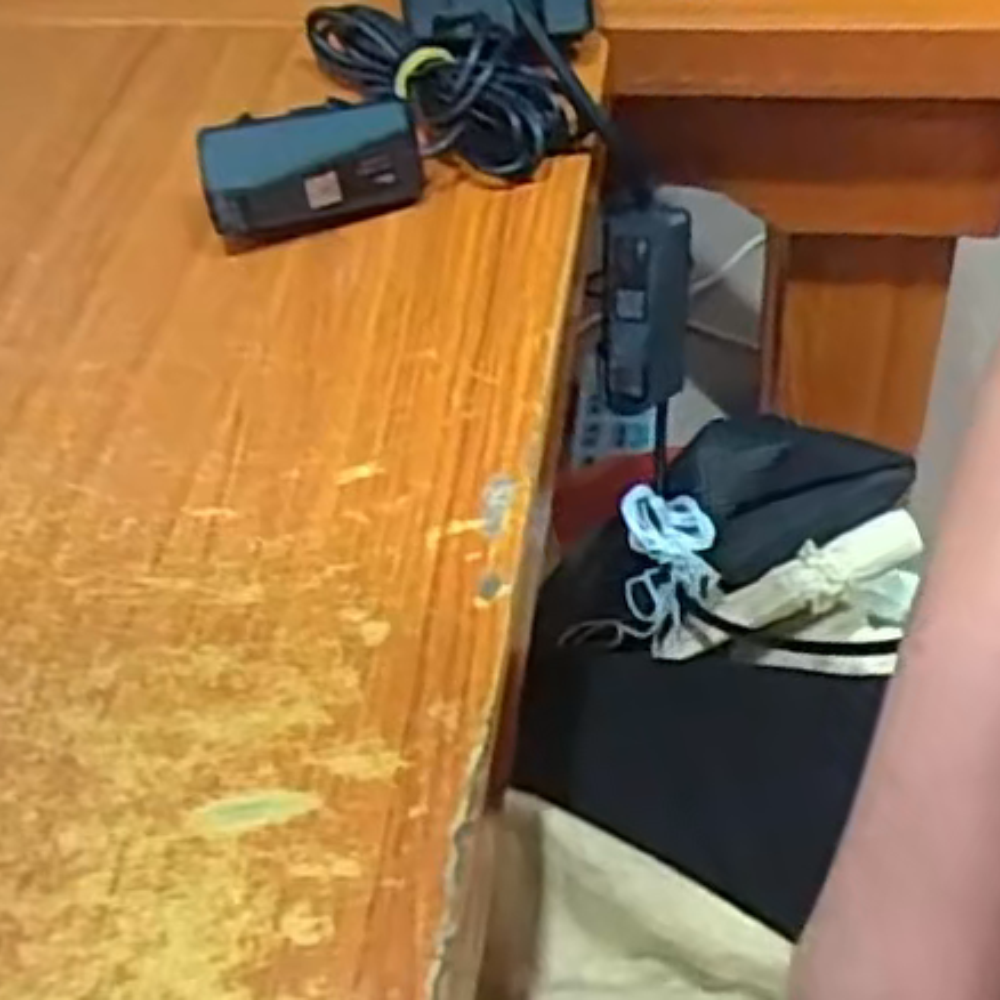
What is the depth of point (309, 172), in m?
0.43
